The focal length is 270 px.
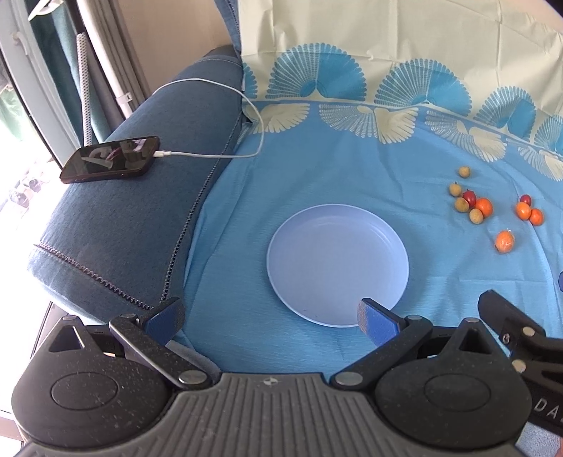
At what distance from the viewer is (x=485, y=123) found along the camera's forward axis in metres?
0.53

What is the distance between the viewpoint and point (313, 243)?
0.39 m

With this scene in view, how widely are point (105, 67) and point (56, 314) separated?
911 mm

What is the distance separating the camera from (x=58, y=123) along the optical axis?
2.254 ft

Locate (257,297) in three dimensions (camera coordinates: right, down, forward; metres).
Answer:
(-0.032, 0.093, 0.348)

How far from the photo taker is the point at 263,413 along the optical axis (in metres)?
0.05

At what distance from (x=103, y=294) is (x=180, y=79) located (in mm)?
498

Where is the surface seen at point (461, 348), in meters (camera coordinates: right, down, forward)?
(0.064, 0.041, 0.070)

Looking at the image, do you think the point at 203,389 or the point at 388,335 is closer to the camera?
the point at 203,389

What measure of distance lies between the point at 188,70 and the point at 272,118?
25.2 centimetres

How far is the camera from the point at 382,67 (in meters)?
0.55

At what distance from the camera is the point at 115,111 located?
71.2cm

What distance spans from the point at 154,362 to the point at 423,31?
0.77 meters

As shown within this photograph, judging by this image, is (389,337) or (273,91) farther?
(273,91)

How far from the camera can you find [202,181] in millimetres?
439

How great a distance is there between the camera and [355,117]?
1.943 feet

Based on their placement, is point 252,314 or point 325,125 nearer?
point 252,314

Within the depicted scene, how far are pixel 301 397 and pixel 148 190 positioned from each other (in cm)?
32.7

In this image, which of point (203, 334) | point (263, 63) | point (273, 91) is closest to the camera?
point (203, 334)

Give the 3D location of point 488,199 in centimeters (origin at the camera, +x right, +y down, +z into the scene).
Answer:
(38.6, -5.7, 38.4)

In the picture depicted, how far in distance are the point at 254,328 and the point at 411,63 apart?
683 millimetres

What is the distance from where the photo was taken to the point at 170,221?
348 millimetres

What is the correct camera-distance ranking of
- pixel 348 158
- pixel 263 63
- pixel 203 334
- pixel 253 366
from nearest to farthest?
pixel 253 366
pixel 203 334
pixel 348 158
pixel 263 63
